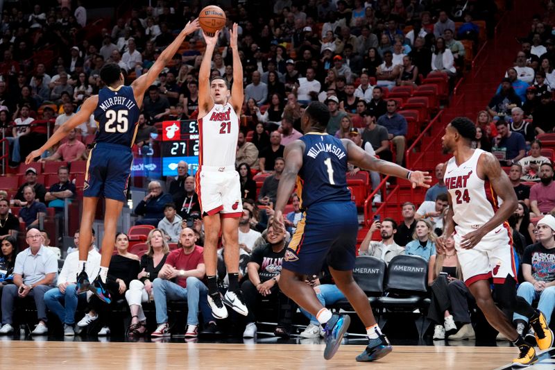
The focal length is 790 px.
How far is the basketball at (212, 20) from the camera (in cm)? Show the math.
Edge pixels: (212, 5), (212, 36)
Physical size ~ 32.6 cm
Size in the image = 36 - 5 = 31 px
Depth = focal length * physical size / size in the image = 790 * 32.6 / 31 = 830.8 cm
